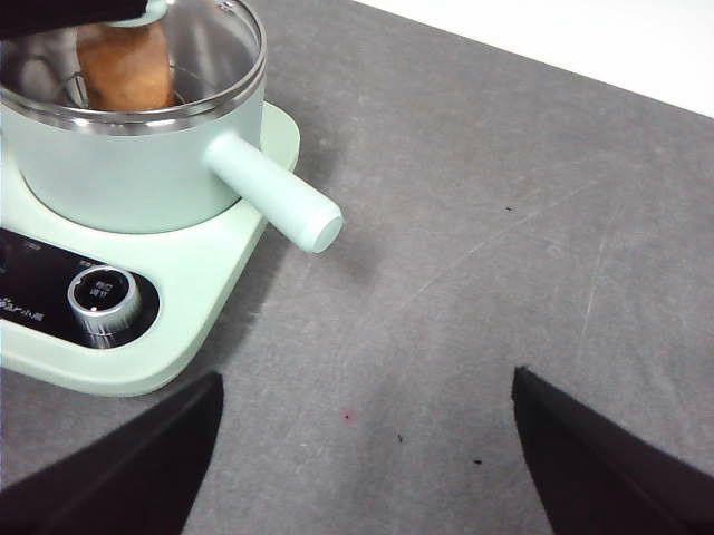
Operator: Guess how far the lid @ (219, 32) is from the lens. Answer in cm.
Robot: 31.7 centimetres
Operator: Work out whether the steamer @ (111, 157) or the spot at pixel (483, 147) is the more distant one.
Robot: the spot at pixel (483, 147)
Operator: Which one is farther, camera-wise: the spot at pixel (27, 488) or the spot at pixel (219, 105)?
Robot: the spot at pixel (219, 105)
Operator: Work out how far the potatoes @ (123, 60) is from the camera's viewpoint. Answer in cm.
Robot: 28.2 centimetres
Operator: Let me know the depth of the spot at pixel (360, 149). Answer in cm.
Robot: 48.7 centimetres
